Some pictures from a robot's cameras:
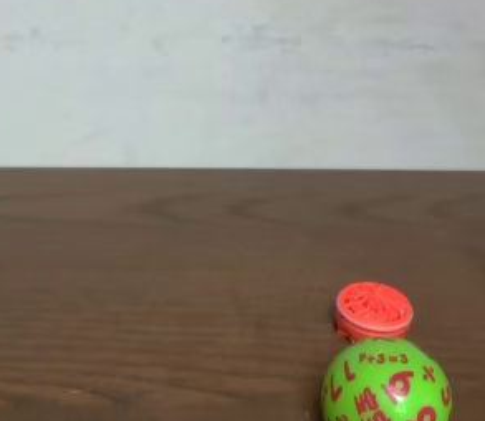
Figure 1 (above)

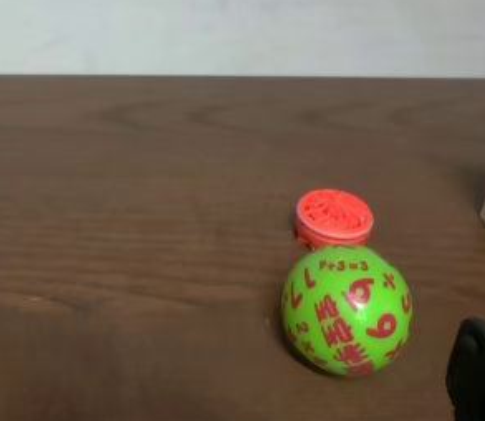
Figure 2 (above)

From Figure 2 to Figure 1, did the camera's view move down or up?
up
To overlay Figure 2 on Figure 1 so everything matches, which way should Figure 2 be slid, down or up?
down
